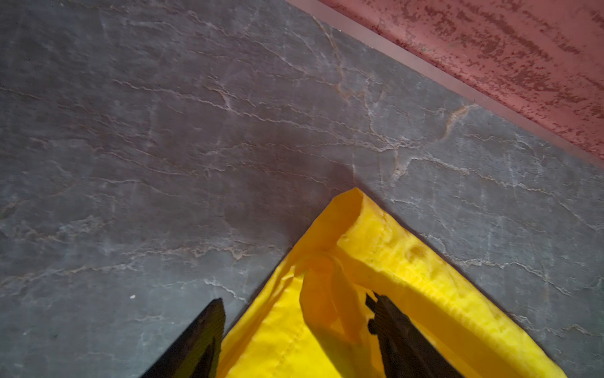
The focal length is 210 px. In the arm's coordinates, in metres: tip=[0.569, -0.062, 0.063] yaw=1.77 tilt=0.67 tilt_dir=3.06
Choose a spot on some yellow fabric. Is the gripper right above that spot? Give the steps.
Yellow fabric: pixel (300, 334)
Where the gripper would land: (283, 285)
Offset right in the picture ≈ 0.011 m
Offset up in the picture ≈ -0.028 m
Picture right, in the arm's axes = (cos(yaw), sin(yaw)) = (cos(1.77), sin(1.77)) = (-0.198, 0.980)
Picture up, in the arm's axes = (-sin(yaw), cos(yaw)) = (-0.980, -0.198)
Move = offset right × picture right + offset up × picture up = 0.011 × (-0.198, 0.980) + (-0.028) × (-0.980, -0.198) = (0.025, 0.016) m
Target = tip + move = (0.569, -0.062) + (0.025, 0.016) = (0.594, -0.046) m
Length of the move = √(0.025² + 0.016²) = 0.030 m
Lined up (within 0.02 m)? 0.030 ≥ 0.02, so no
